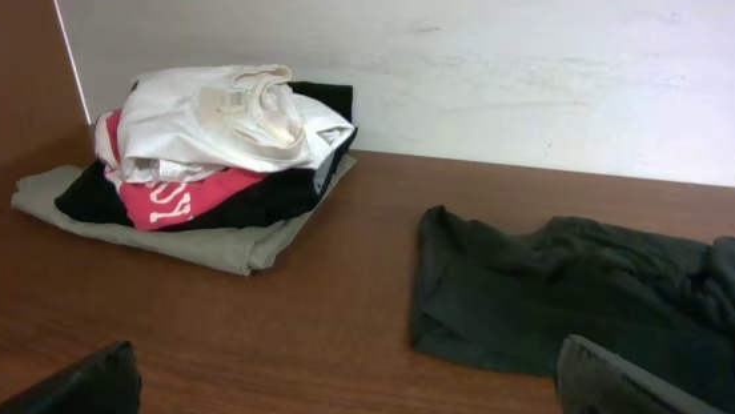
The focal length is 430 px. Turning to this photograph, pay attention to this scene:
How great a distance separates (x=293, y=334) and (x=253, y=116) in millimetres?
213

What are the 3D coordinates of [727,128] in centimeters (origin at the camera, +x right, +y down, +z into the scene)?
(45.2, -9.9, 55.5)

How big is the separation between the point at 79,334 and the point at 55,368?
0.100 feet

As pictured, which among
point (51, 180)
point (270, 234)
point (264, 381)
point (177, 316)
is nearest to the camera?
point (264, 381)

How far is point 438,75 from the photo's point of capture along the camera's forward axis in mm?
580

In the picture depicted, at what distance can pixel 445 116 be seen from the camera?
0.61m

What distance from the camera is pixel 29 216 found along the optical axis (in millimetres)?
450

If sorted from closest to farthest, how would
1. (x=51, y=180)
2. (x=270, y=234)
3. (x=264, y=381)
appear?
(x=264, y=381) → (x=270, y=234) → (x=51, y=180)

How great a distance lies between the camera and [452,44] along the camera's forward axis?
56.0 centimetres

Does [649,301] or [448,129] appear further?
[448,129]

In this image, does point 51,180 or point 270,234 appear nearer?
point 270,234

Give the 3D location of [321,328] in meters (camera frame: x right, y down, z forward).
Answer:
(-0.036, 0.094, 0.335)

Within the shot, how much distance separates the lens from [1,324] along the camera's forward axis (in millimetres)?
321

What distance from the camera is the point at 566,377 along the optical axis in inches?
3.69

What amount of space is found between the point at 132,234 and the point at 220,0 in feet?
1.17

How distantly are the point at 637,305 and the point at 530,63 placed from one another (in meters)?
0.33

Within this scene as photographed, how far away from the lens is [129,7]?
59.8 centimetres

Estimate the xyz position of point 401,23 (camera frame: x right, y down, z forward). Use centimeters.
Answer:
(4.3, -23.6, 55.7)

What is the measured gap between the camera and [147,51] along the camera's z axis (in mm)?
627

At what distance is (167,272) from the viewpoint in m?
0.38

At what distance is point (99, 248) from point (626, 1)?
2.079ft
